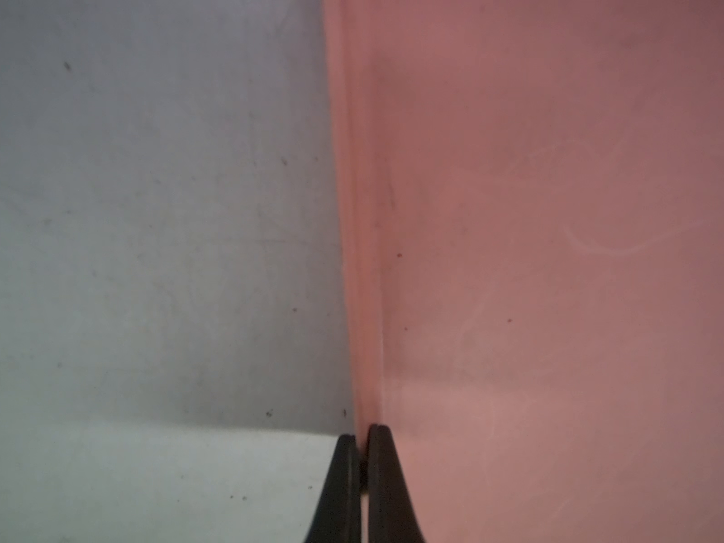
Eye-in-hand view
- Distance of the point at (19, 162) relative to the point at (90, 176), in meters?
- 0.015 m.
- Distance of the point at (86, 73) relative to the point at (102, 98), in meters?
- 0.005 m.
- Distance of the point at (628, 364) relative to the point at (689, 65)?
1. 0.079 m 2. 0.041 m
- 1. 0.079 m
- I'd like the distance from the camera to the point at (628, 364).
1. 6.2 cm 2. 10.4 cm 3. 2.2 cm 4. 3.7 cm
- 2. 10.4 cm
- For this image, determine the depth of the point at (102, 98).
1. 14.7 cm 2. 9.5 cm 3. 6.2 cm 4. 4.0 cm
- 3. 6.2 cm
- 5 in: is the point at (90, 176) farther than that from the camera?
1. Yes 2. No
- 2. No
